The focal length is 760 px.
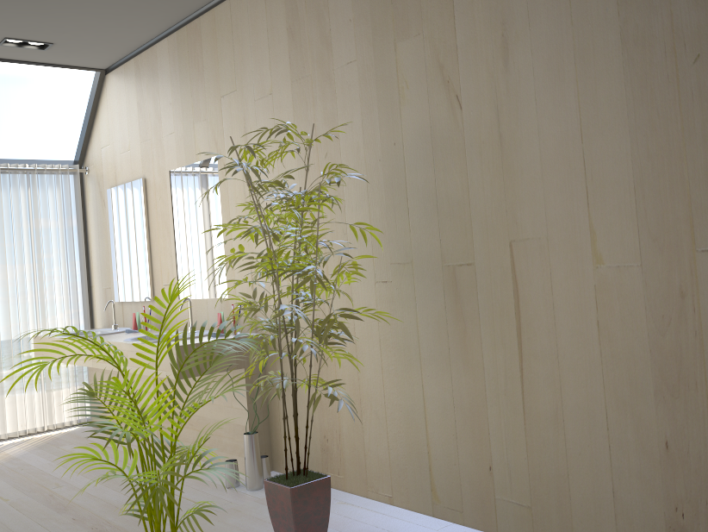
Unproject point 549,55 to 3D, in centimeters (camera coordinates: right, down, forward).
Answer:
(71, -76, 272)

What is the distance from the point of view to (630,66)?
2.48m

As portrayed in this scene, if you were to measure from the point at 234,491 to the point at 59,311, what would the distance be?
2836 millimetres

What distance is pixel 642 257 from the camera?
2494 mm

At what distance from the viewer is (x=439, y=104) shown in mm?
3161

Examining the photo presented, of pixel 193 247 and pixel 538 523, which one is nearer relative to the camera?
pixel 538 523

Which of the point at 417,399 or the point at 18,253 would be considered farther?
the point at 18,253

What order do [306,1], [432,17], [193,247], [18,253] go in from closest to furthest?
[432,17] → [306,1] → [193,247] → [18,253]

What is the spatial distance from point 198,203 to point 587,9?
2.93m

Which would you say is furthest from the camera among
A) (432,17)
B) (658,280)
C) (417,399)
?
(417,399)

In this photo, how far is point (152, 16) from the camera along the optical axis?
473 cm

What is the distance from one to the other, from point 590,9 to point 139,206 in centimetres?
375

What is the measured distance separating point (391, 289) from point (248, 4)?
1907mm

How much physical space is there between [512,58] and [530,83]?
0.13 m

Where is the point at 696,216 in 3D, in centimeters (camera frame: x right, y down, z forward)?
(107, -15, 234)

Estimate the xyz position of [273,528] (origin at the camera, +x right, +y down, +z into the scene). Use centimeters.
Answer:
(-33, 108, 320)

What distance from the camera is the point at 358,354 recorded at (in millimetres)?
3688

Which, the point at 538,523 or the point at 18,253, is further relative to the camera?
the point at 18,253

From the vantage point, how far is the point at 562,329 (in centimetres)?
276

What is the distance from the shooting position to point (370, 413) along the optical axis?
3.65 metres

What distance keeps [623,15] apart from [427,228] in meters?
1.18

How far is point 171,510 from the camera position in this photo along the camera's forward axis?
2749 millimetres

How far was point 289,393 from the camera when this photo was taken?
164 inches
